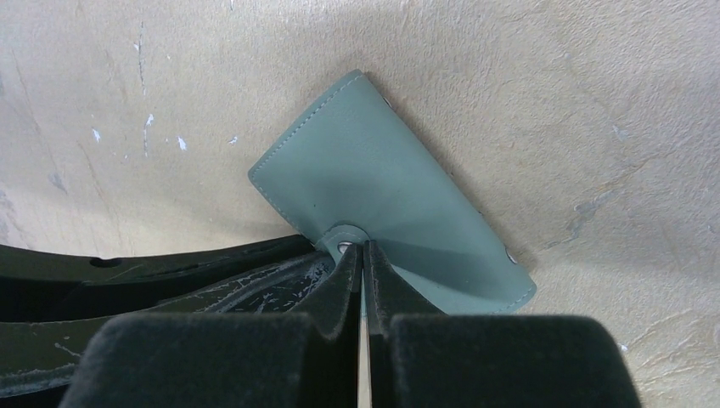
1. What's the length of the vector from the surface at column 108, row 252 to the surface at column 100, row 34 (inches)? Answer in JSON.
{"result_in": 6.8}
2. Along the viewing direction, how far away is the surface at column 294, row 197 (inches)? Answer in JSON.
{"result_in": 6.0}
3. Ranking the surface at column 108, row 252 and the surface at column 432, row 300 by distance from the camera, which comes out farther? Answer in JSON.
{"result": "surface at column 108, row 252"}
4. How far away does the surface at column 36, row 374 sit from the point where this was shot (inches)? Answer in JSON.
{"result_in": 3.2}
5. which of the surface at column 77, row 31 and the surface at column 493, row 147 does the camera see from farther away
Answer in JSON.
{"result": "surface at column 77, row 31"}
6. Depth to the surface at column 100, row 34, please. Report lengths in inches. Answer in JSON.
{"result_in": 6.5}
